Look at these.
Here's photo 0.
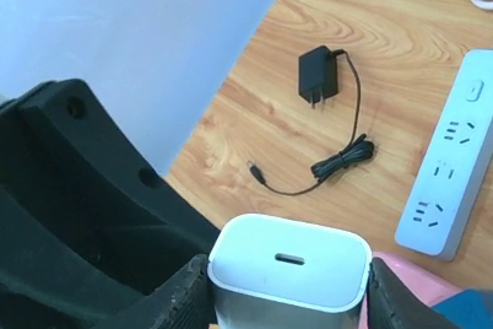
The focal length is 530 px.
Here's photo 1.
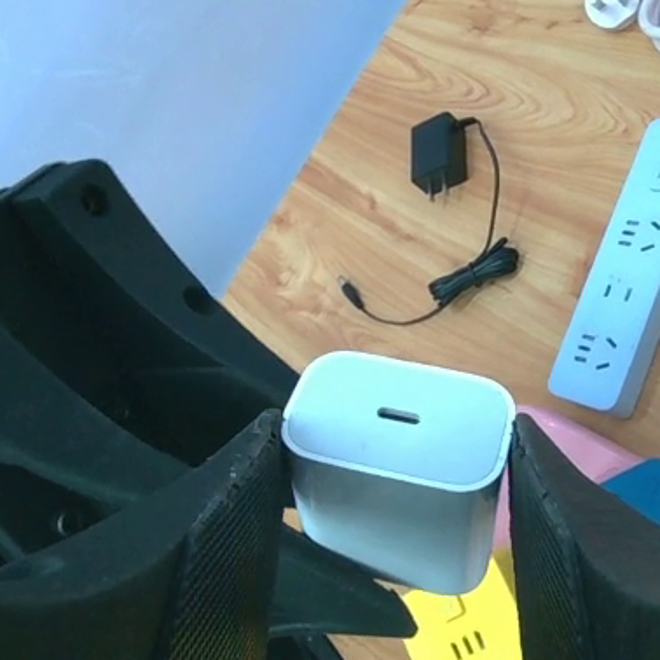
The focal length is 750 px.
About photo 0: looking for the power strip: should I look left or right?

right

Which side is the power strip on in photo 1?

right

